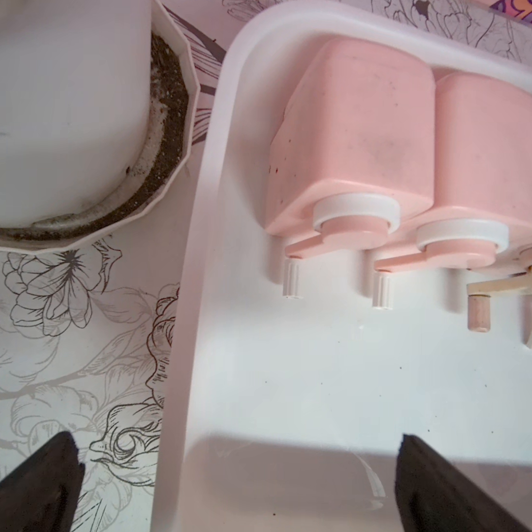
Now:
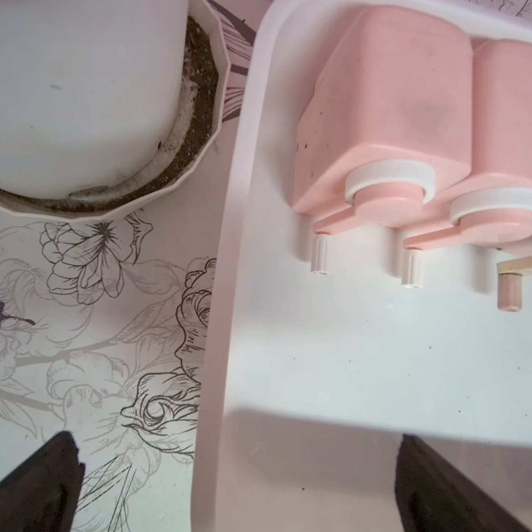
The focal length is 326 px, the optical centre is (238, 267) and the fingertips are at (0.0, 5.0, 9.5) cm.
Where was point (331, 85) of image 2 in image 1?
[299, 113]
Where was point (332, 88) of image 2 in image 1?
[300, 117]
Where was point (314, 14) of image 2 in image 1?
[282, 42]
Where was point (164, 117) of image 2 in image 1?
[130, 144]
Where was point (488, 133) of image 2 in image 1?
[449, 166]
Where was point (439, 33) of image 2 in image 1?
[402, 67]
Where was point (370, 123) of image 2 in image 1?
[334, 159]
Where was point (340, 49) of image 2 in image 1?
[307, 77]
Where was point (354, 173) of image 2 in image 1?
[320, 204]
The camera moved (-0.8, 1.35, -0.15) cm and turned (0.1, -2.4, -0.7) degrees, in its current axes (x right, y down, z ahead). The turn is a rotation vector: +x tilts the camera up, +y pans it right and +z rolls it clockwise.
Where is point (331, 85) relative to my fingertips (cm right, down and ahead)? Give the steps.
In image 1: (299, 113)
Lens distortion: small
Without the rotation = (299, 113) rotated by (-0.1, 2.4, 0.7) degrees = (315, 113)
Shift in y = 113 − 85 = 28 px
Pixels from centre = 113 − 267 = -154 px
Depth = (focal length × move down − pixels from centre × move ahead) / shift = (326 × 1.35 − (-154) × (-0.15)) / 28 = (440.1 − 23.1) / 28 = 417 / 28 = 14.9 cm
Right of the camera ≈ 4.3 cm
Down from the camera ≈ -7.8 cm
From the fingertips = (right, down, depth) − fingertips = (4.3, -7.8, 14.9) − (0.0, 5.0, 9.5) = (4.3, -12.8, 5.4) cm
Is that point where the fingertips would close? no
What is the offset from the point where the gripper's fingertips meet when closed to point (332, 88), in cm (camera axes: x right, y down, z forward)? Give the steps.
In image 1: (300, 117)
Lens distortion: small
Without the rotation = (300, 117) rotated by (-0.1, 2.4, 0.7) degrees = (316, 117)
Shift in y = 117 − 88 = 29 px
Pixels from centre = 117 − 267 = -150 px
Depth = (focal length × move down − pixels from centre × move ahead) / shift = (326 × 1.35 − (-150) × (-0.15)) / 29 = (440.1 − 22.5) / 29 = 417.6 / 29 = 14.4 cm
Right of the camera ≈ 4.2 cm
Down from the camera ≈ -7.4 cm
From the fingertips = (right, down, depth) − fingertips = (4.2, -7.4, 14.4) − (0.0, 5.0, 9.5) = (4.2, -12.4, 4.9) cm
Is that point where the fingertips would close? no
